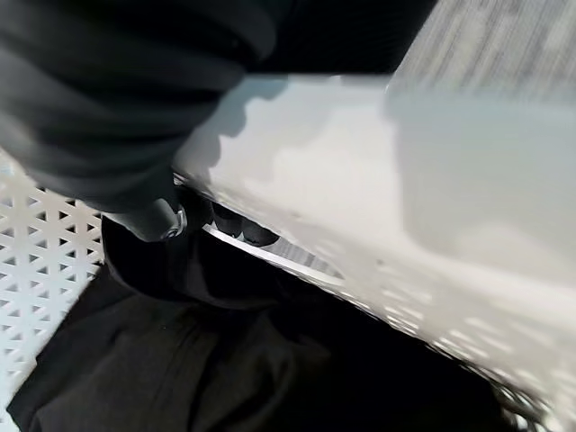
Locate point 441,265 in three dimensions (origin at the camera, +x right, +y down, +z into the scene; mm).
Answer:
(30, 6, 51)

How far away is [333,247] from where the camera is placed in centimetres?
6.7

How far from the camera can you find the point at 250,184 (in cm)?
6.4

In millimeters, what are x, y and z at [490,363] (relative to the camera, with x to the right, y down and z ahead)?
(49, 30, 65)

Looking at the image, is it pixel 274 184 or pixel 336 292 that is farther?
pixel 336 292

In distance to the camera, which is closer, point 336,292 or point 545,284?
point 545,284

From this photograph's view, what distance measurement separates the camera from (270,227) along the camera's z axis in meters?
0.077

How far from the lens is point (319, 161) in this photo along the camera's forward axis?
0.183 ft

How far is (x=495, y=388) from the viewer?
3.98 inches

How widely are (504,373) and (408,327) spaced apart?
22 mm

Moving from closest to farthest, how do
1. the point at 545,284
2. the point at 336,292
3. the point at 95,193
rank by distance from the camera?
the point at 545,284 → the point at 95,193 → the point at 336,292

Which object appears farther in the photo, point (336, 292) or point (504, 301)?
point (336, 292)

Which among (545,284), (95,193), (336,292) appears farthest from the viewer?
(336,292)

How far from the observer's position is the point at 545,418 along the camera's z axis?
72 millimetres

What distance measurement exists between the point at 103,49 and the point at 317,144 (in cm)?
3.7

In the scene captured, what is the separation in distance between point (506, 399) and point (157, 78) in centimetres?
14.4

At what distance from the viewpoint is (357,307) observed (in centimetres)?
11.6

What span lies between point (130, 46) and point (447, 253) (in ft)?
0.198

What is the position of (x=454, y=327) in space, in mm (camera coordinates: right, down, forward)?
(39, 21, 62)

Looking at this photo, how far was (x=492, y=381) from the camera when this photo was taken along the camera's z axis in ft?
0.279

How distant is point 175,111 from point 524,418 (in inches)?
7.09

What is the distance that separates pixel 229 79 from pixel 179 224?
0.056 meters

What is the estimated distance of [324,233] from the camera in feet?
0.210
